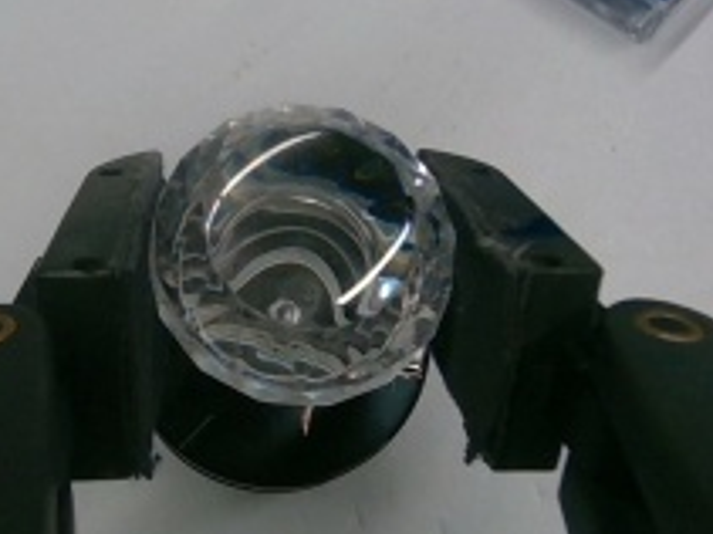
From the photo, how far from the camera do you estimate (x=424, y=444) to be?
160 millimetres

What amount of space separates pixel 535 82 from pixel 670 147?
35 millimetres

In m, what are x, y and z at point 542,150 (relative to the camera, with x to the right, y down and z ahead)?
(0.044, -0.028, 0.186)

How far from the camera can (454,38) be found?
0.20 metres

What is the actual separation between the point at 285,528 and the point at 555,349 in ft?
0.29

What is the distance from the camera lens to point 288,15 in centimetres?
19.6

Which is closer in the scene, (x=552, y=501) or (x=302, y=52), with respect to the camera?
(x=552, y=501)

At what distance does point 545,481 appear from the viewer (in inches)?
6.28

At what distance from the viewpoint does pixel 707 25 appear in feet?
0.66

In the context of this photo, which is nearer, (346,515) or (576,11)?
(346,515)

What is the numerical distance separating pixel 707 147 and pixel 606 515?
0.453 feet

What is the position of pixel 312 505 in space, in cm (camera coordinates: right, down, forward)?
(-1.0, 5.0, 15.4)

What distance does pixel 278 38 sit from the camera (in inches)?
7.60

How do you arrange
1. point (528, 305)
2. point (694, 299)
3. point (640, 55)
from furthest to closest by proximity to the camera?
point (640, 55) → point (694, 299) → point (528, 305)

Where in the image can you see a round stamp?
(302, 261)

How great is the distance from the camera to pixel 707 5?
203 mm

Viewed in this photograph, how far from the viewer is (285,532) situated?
5.98 inches

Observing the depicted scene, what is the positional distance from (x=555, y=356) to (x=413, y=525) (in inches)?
3.29
